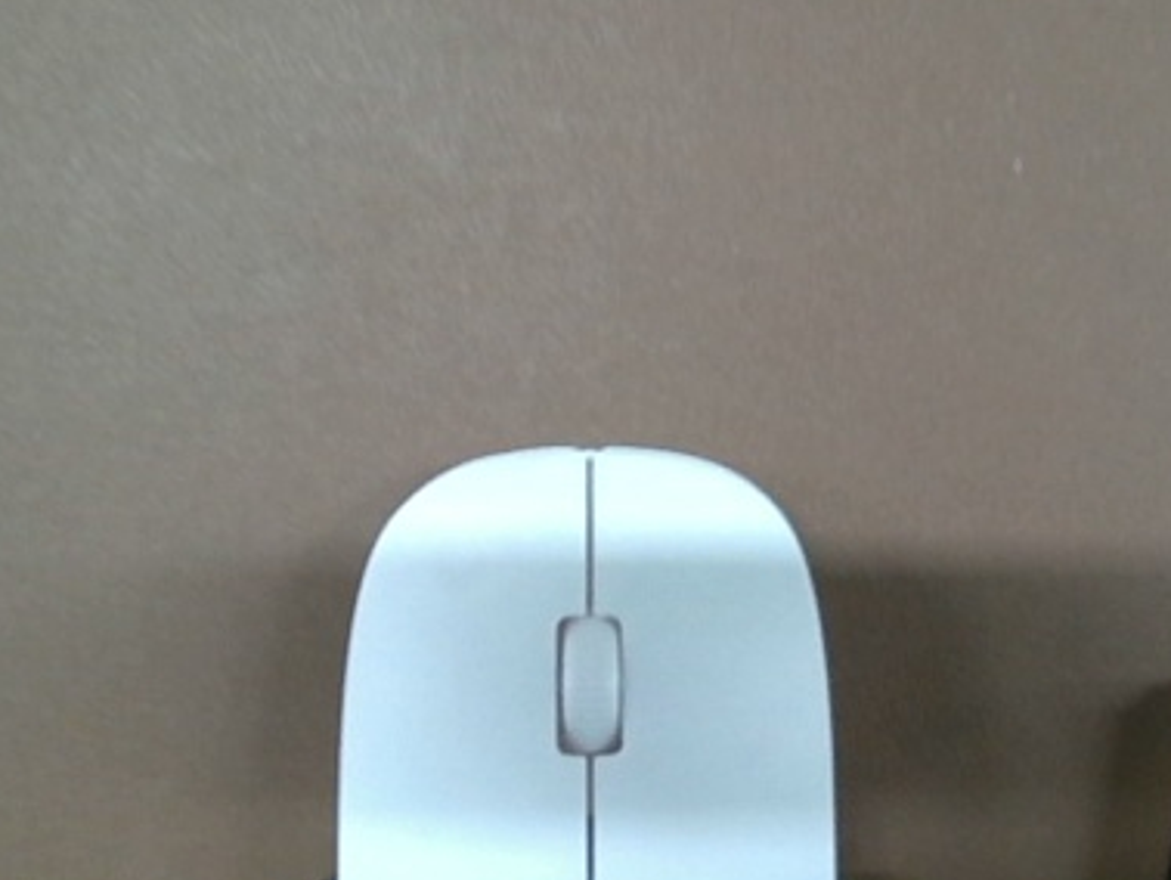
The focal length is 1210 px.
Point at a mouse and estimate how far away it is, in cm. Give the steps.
Position in the image: (587, 875)
Edge pixels: (339, 835), (831, 835)
Span in pixels = 831 - 339 = 492 px
Physical span ≈ 5.7 cm
Depth = focal length * physical span / span in pixels = 1210 * 5.7 / 492 = 14.0 cm
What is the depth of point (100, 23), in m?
0.15
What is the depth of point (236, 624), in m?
0.16
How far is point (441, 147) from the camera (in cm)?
15.5
